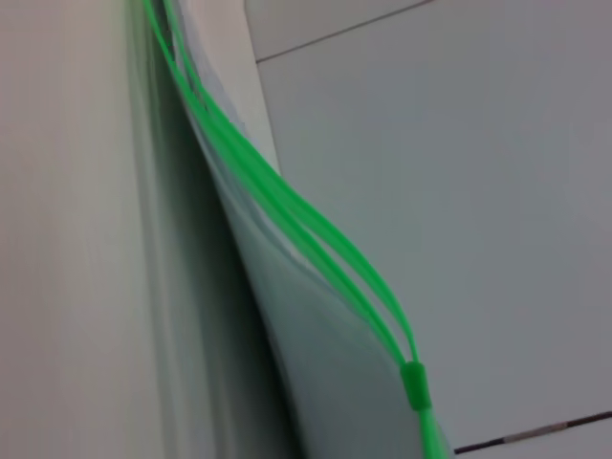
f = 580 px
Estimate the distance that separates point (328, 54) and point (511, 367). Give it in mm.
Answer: 320 mm or so.
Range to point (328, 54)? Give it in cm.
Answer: That's 54.6 cm.
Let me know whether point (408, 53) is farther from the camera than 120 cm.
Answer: no
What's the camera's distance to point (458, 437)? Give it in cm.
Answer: Its depth is about 40.1 cm.
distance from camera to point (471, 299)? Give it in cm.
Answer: 43.0 cm from the camera.
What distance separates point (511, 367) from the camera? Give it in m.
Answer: Looks like 0.408 m.
